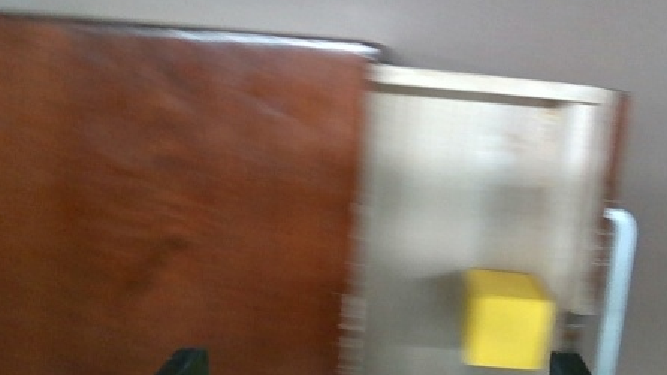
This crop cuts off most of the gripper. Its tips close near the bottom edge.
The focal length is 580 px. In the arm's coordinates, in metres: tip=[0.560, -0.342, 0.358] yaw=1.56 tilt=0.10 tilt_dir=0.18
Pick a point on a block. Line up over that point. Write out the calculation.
Block: pixel (510, 311)
Where the gripper would land: (395, 168)
Gap right in the picture ≈ 0.073 m
Gap up in the picture ≈ -0.084 m
Picture right, in the arm's axes = (cos(yaw), sin(yaw)) = (cos(1.56), sin(1.56)) = (0.011, 1.000)
Picture up, in the arm's axes = (-sin(yaw), cos(yaw)) = (-1.000, 0.011)
Move = gap right · picture right + gap up · picture up = 0.073 · (0.011, 1.000) + (-0.084) · (-1.000, 0.011) = (0.085, 0.072) m
Goal = tip + move = (0.560, -0.342) + (0.085, 0.072) = (0.645, -0.270) m
Distance to move = √(0.085² + 0.072²) = 0.111 m
Lined up before moving (within 0.02 m)? 0.111 ≥ 0.02, so no
